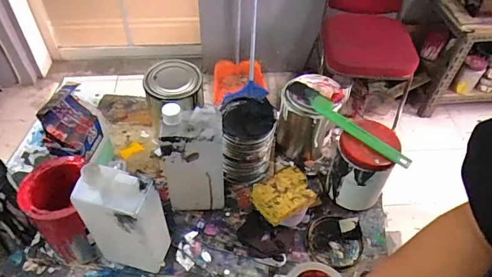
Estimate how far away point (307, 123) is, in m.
0.715
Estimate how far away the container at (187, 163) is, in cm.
62.9
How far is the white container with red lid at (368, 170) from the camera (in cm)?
68.8
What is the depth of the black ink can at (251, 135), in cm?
71.8
